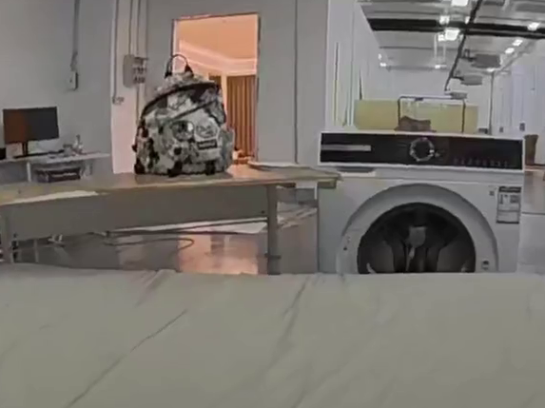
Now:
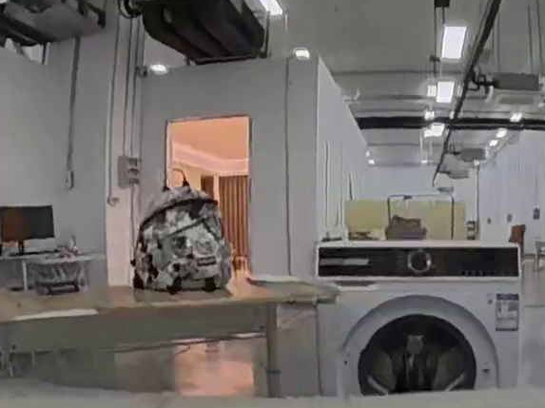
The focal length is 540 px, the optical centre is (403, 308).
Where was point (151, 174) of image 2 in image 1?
[157, 72]
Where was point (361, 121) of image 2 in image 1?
[374, 22]
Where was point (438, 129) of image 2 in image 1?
[453, 34]
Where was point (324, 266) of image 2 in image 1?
[327, 152]
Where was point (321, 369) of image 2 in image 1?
[320, 257]
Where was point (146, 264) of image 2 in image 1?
[148, 149]
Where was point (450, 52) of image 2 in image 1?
out of view
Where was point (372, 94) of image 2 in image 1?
out of view
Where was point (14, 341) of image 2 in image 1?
[16, 230]
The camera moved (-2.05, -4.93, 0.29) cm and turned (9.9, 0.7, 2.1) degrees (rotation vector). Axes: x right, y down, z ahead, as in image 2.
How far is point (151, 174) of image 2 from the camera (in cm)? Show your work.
Same point in image 1: (157, 72)
Lens distortion: too large to triangulate
Depth ≈ 631.0 cm
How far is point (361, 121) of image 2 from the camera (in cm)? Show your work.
Same point in image 1: (374, 22)
Lens distortion: too large to triangulate
Depth ≈ 785.6 cm
